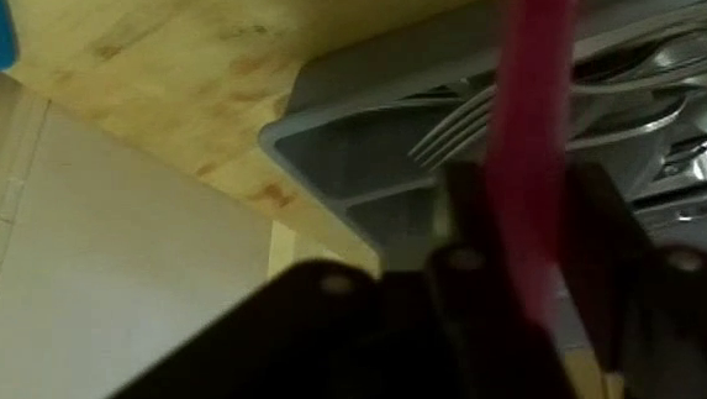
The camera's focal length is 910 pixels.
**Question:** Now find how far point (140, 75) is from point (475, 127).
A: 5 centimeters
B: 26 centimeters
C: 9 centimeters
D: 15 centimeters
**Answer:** D: 15 centimeters

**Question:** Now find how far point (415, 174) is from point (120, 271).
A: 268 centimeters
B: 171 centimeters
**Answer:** B: 171 centimeters

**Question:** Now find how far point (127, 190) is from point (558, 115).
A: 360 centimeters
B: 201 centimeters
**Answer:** B: 201 centimeters

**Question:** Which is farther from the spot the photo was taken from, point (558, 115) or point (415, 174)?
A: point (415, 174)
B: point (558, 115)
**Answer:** A: point (415, 174)

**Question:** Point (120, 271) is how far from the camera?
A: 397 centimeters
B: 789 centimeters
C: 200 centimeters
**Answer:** C: 200 centimeters

